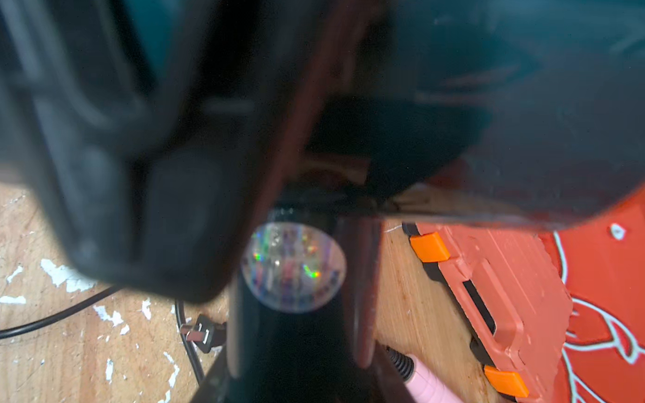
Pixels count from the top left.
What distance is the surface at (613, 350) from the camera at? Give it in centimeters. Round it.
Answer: 48 centimeters
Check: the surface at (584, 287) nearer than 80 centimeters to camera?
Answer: yes
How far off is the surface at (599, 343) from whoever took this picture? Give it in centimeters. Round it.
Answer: 49 centimeters
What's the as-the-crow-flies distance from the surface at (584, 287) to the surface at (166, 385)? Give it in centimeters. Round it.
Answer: 57 centimeters
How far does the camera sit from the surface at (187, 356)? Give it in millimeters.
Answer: 248 millimeters
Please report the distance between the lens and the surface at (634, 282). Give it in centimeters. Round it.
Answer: 46 centimeters
